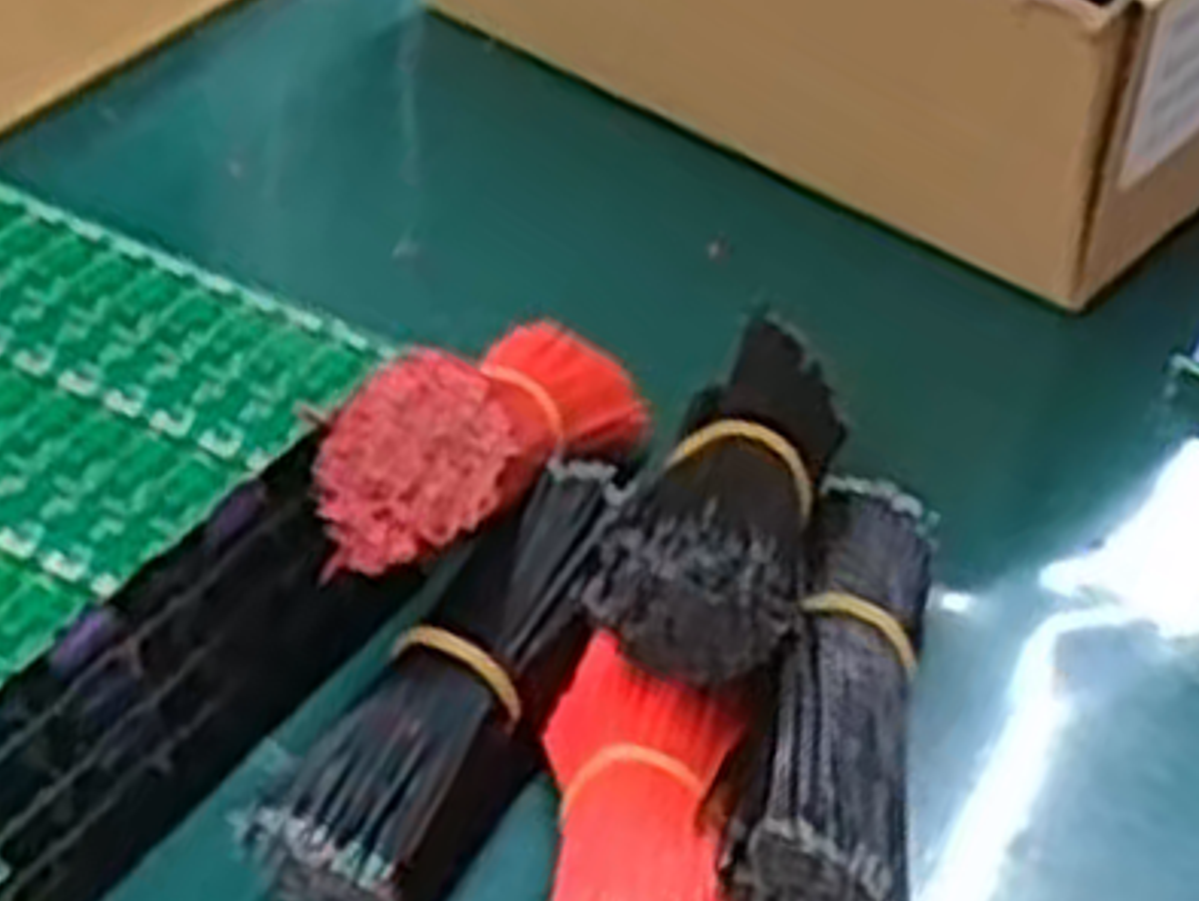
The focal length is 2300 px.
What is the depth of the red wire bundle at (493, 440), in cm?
44.4
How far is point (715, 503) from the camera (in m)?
0.41
